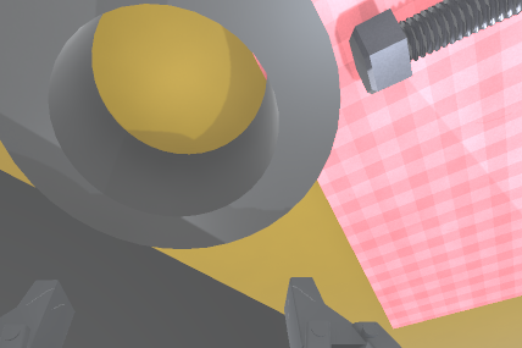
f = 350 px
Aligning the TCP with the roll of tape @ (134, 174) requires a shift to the left.
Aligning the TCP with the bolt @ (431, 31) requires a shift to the right.
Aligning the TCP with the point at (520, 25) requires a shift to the right.
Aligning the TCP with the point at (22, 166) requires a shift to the left.
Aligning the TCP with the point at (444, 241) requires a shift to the right.
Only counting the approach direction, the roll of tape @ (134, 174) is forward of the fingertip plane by 5.4 centimeters.
